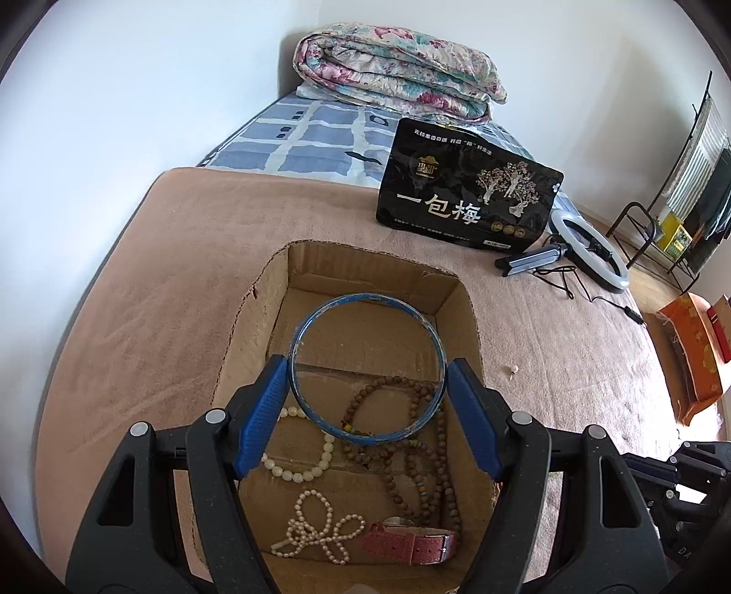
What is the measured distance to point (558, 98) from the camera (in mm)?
1028

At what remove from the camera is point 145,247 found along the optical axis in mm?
265

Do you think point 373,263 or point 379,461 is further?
point 373,263

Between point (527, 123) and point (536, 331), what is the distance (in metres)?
1.49

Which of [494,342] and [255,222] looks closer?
[494,342]

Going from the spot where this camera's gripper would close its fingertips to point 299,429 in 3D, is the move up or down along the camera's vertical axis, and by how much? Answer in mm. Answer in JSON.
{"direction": "down", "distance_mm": 73}

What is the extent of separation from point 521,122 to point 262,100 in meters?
1.34

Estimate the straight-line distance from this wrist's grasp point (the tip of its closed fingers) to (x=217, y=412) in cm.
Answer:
7.4

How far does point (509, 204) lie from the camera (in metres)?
0.33

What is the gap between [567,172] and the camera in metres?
1.37

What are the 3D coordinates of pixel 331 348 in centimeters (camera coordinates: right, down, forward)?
(-3.0, 5.2, 24.0)

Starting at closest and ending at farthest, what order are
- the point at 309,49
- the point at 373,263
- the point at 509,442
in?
the point at 509,442, the point at 373,263, the point at 309,49

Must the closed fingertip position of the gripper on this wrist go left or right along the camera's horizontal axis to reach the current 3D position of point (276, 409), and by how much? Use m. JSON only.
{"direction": "left", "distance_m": 0.033}

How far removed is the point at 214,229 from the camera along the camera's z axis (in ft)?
1.01

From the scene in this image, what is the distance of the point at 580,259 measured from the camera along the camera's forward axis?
16.89 inches

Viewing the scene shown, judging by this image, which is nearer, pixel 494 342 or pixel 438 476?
pixel 438 476

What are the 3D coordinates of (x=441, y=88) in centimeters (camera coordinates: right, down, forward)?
(26.0, -69.8, 77.8)

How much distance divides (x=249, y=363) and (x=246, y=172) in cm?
32.7

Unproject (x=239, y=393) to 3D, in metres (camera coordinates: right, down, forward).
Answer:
(-0.044, 0.036, 0.085)

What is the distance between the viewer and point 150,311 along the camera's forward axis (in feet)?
0.73

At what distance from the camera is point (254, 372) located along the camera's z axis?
199mm

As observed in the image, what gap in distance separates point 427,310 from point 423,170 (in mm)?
165

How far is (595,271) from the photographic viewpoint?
1.346 ft

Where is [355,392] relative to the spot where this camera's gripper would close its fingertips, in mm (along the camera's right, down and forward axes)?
(-9, 51, 90)

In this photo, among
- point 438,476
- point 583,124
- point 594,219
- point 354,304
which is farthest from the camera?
point 594,219

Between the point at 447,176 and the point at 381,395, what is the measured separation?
10.12 inches

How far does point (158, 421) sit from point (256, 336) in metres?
0.12
